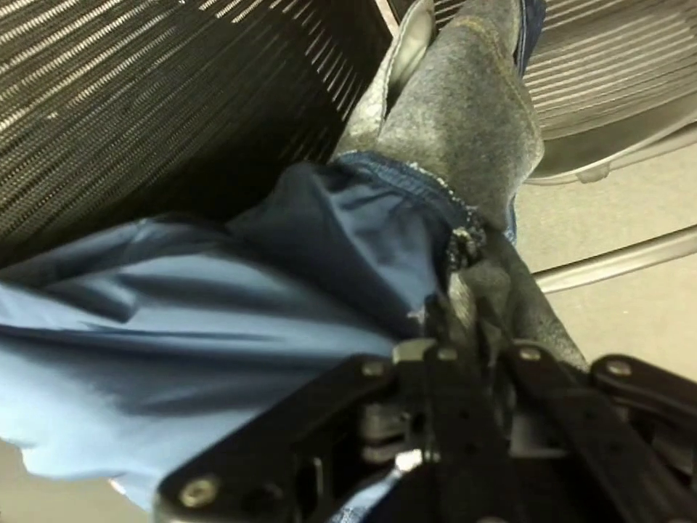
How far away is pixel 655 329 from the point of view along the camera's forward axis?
1.624 meters

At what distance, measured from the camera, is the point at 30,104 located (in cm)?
29.0

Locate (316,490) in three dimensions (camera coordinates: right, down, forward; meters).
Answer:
(-0.006, 0.044, 0.102)

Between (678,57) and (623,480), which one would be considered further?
(678,57)

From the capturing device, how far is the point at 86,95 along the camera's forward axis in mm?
317

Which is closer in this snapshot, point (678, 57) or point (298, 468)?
point (298, 468)

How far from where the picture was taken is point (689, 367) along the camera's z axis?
1.715 meters

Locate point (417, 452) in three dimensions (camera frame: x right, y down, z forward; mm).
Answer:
(16, 45, 126)

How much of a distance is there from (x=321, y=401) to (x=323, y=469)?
13 mm

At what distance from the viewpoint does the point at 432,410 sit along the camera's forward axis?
0.324 ft

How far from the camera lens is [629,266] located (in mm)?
551

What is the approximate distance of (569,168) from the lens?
64.0 centimetres

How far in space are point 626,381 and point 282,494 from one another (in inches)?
3.01

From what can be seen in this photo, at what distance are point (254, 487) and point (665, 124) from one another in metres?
0.686

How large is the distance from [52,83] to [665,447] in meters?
0.330

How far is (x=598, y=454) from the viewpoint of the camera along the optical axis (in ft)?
0.282

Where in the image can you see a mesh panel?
(128,102)

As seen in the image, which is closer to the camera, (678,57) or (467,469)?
(467,469)
